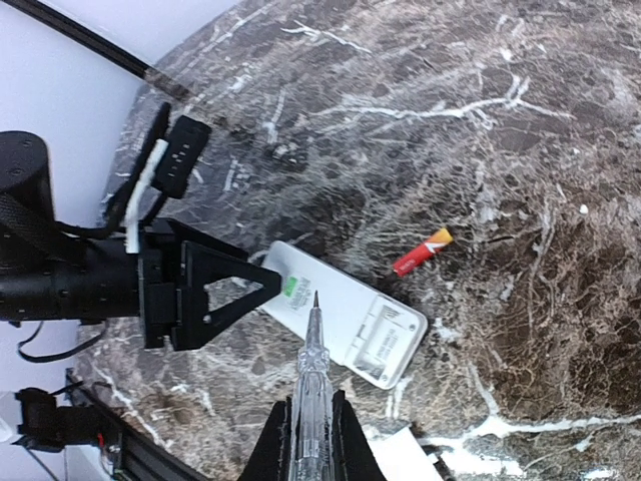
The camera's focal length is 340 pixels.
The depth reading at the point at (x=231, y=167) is 36 cm.
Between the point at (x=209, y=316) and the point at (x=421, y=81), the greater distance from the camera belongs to the point at (x=421, y=81).
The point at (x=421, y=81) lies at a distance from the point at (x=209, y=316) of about 24 cm.
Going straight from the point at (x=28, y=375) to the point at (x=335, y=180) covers 69 cm.
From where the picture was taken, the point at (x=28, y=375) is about 48 cm away.
